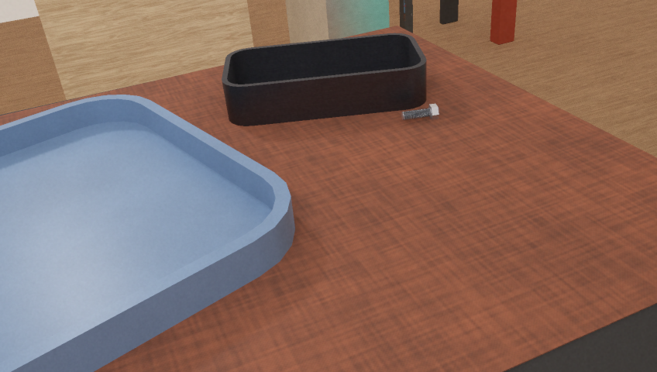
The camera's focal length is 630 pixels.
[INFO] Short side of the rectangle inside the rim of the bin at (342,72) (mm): 72 millimetres
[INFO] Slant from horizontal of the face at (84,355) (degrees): 90°
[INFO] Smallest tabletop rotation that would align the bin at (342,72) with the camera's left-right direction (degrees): 4°
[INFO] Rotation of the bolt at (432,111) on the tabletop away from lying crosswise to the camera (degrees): 9°
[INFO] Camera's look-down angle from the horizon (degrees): 32°
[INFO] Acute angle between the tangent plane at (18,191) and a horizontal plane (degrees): 0°
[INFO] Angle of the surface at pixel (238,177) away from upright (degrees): 0°
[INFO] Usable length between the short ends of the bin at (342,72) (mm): 139 millimetres
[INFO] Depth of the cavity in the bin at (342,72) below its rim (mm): 26 millimetres
